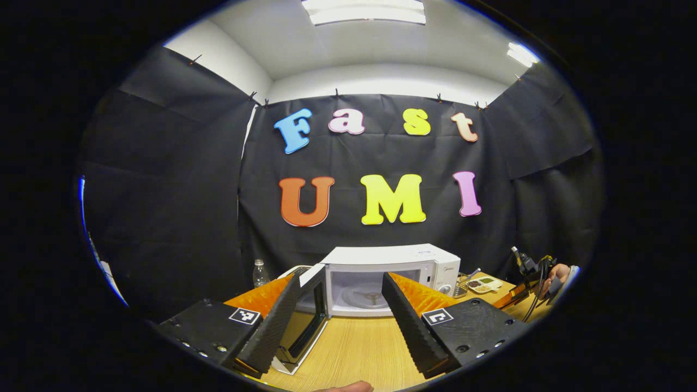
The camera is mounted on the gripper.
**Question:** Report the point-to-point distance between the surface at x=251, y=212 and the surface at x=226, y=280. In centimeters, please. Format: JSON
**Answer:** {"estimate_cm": 47}

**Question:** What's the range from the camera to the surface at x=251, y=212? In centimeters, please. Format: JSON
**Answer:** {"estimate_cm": 86}

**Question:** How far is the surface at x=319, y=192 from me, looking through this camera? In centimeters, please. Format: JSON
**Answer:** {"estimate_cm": 90}

